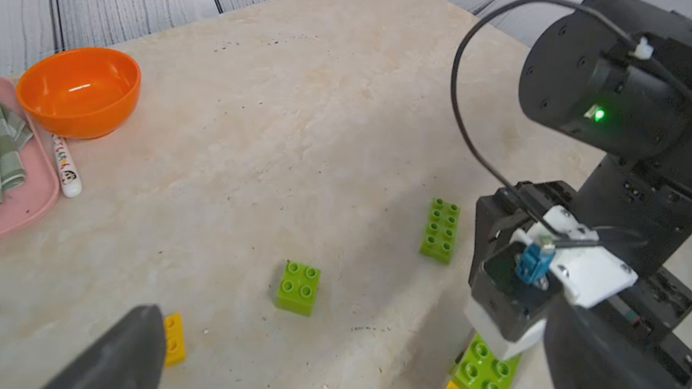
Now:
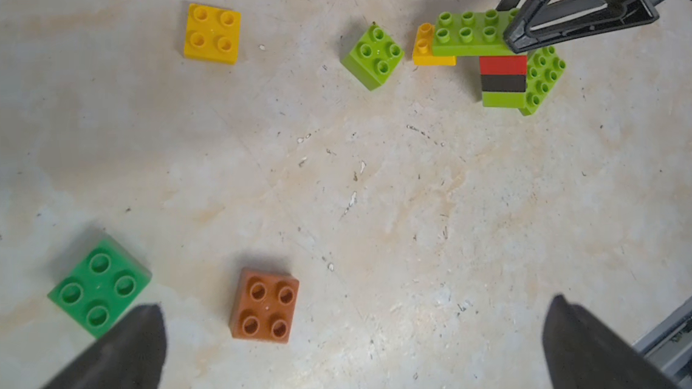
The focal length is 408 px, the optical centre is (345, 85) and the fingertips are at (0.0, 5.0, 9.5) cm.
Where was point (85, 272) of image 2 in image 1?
out of view
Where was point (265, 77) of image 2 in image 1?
[215, 356]
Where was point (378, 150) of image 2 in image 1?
[334, 366]
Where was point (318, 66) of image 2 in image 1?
[258, 320]
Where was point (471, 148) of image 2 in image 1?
[415, 317]
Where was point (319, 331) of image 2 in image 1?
out of view
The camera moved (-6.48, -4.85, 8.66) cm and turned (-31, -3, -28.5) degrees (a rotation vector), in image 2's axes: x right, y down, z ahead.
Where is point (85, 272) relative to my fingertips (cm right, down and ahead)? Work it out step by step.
Match in image 1: out of view, so can't triangulate
Depth by eye ≈ 19.9 cm
Right of the camera ≈ -12.7 cm
Down from the camera ≈ 8.5 cm
From the fingertips = (right, down, depth) − fingertips = (-12.7, 8.5, 19.9) − (0.0, 5.0, 9.5) = (-12.7, 3.5, 10.4) cm
Between the fingers? no
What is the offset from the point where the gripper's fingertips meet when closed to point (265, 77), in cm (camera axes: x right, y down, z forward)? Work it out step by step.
Match in image 1: (215, 356)
Lens distortion: small, but non-square pixels can throw off triangulation
Depth by eye ≈ 27.1 cm
Right of the camera = (x − centre x) × depth ÷ focal length = (265 − 345) × 27.1 ÷ 408 = -5.3 cm
Down from the camera = (y − centre y) × depth ÷ focal length = (77 − 85) × 27.1 ÷ 408 = -0.5 cm
From the fingertips = (right, down, depth) − fingertips = (-5.3, -0.5, 27.1) − (0.0, 5.0, 9.5) = (-5.3, -5.5, 17.6) cm
Between the fingers? no
